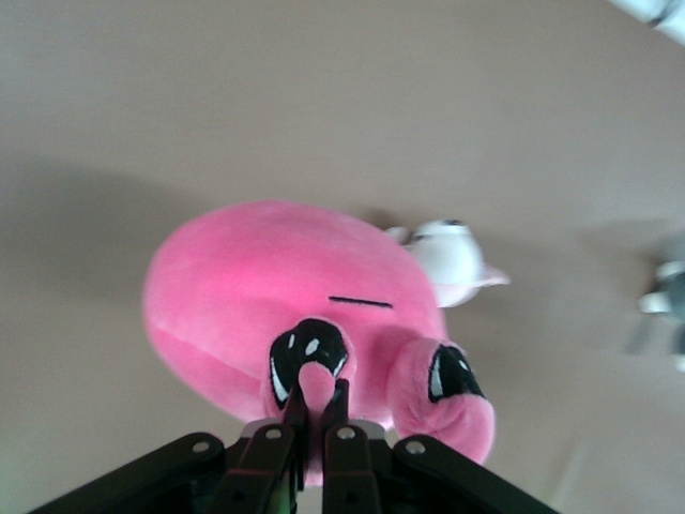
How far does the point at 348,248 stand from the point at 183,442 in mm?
133

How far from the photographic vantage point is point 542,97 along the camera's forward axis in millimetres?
649

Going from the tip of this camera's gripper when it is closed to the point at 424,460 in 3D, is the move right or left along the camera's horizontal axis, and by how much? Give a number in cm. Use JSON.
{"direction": "right", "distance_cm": 3.0}

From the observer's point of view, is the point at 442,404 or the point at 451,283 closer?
the point at 442,404

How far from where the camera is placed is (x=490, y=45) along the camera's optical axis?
1.970 ft

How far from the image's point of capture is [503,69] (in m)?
0.62

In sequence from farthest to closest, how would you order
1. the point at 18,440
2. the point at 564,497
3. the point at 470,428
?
the point at 564,497, the point at 18,440, the point at 470,428

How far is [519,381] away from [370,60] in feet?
2.10

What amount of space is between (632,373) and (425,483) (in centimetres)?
101.8

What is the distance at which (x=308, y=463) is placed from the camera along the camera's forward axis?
0.13m

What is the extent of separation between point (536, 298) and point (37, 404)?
80.1 cm

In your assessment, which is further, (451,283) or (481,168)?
(481,168)

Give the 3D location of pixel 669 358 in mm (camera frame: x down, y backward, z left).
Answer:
(217, -923, -726)

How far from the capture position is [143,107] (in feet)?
1.62

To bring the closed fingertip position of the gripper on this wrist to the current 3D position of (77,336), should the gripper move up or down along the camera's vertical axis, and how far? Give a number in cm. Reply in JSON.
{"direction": "down", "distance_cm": 3.7}

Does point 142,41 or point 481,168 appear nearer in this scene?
point 142,41

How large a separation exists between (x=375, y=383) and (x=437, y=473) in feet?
0.34

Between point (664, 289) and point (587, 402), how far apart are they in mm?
278

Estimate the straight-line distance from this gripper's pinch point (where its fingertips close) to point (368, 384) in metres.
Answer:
0.04

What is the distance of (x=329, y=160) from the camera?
1.896 ft

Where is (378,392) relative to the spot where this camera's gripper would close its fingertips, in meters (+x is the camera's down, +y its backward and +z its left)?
(0.001, -0.037, -0.026)

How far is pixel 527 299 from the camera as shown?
0.75 meters

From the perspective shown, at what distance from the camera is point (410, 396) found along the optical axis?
186 mm

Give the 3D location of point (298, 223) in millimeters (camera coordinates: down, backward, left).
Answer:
(-21, -227, 26)

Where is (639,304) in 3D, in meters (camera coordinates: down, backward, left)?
(0.089, -0.846, -0.604)

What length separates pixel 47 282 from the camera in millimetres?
516

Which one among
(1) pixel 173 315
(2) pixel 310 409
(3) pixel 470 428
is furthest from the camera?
(1) pixel 173 315
